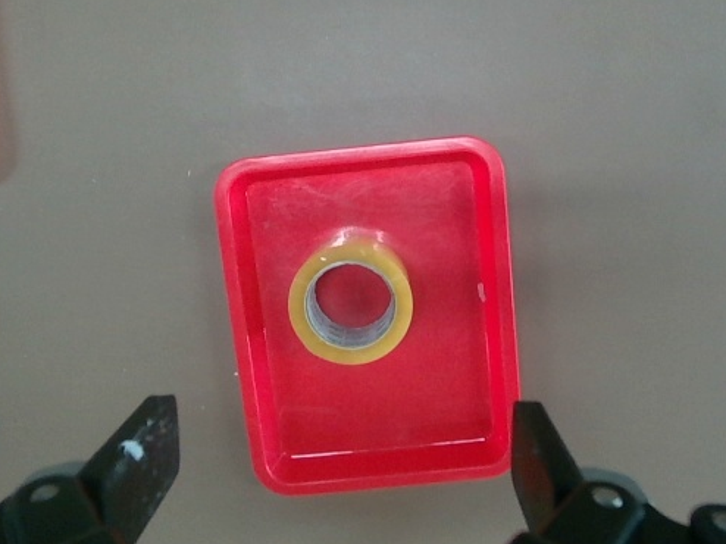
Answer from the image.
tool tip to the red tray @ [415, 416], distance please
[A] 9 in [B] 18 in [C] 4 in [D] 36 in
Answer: [B]
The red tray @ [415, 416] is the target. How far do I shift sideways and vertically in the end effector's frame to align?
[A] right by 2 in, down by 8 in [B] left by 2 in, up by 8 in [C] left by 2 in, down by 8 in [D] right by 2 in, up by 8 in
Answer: [A]
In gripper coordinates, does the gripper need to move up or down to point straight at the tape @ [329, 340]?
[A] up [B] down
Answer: [B]
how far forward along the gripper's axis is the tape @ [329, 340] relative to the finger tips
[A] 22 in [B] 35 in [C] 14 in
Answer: [C]
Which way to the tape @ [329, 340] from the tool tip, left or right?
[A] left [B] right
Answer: [A]
